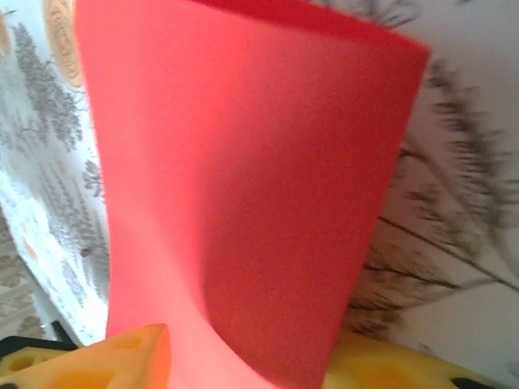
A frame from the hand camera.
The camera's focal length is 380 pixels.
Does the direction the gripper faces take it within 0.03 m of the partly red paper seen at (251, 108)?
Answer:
Nope.
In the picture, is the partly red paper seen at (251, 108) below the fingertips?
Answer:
Nope.
